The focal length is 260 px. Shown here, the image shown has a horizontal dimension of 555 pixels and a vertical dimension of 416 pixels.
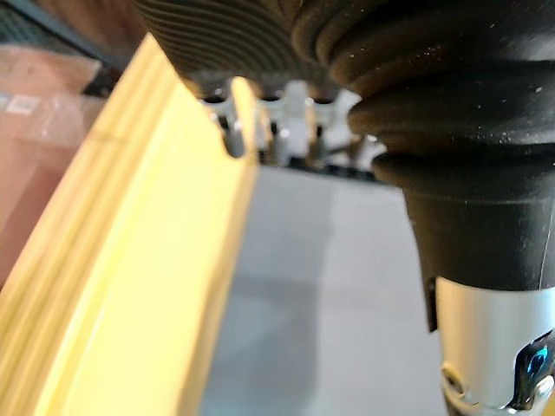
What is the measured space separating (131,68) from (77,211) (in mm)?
143

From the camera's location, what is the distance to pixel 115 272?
0.17 meters

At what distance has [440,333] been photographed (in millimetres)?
61

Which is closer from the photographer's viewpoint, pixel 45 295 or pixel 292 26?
pixel 292 26

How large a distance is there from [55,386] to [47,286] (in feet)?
0.19

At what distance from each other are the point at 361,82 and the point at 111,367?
23.4 centimetres

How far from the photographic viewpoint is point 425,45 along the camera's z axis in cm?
4.7

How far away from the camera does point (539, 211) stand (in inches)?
1.84

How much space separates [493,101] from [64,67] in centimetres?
57.9

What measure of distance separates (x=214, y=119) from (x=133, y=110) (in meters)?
0.13

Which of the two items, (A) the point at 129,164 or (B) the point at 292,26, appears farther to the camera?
(A) the point at 129,164

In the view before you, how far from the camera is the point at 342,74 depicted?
64mm

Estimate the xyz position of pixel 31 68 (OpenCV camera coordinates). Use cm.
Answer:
(-40.0, -23.1, 40.6)

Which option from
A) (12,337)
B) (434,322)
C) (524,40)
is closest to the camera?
(524,40)

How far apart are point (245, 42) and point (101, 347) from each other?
0.20 metres

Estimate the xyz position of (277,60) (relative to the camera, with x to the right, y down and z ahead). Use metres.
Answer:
(-0.002, -0.046, 0.079)

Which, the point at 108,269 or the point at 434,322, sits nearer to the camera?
the point at 434,322

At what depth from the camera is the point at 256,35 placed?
2.79 inches

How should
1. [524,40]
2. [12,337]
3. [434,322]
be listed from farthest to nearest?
[12,337], [434,322], [524,40]

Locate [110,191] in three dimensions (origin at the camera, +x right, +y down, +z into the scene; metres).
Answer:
(-0.124, -0.017, 0.186)

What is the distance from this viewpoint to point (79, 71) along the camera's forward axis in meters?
0.42

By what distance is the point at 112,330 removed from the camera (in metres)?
0.18

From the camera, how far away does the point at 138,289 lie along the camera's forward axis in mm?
207
